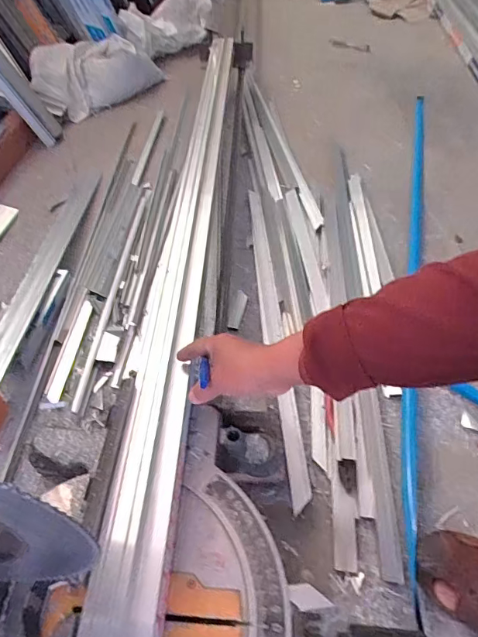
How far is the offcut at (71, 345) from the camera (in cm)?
83.1
